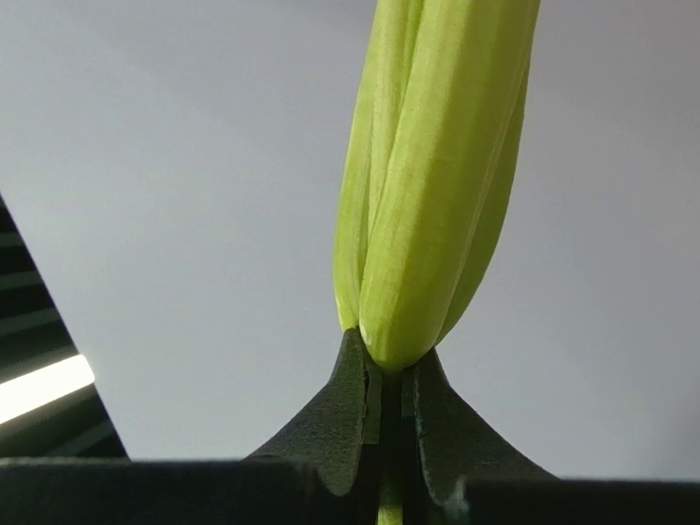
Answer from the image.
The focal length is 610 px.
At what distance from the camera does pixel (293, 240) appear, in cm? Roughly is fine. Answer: 61 cm
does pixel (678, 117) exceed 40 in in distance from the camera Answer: No
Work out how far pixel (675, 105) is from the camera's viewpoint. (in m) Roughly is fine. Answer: 0.52 m
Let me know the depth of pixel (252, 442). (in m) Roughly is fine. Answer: 0.64 m
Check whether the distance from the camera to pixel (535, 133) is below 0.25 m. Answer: No
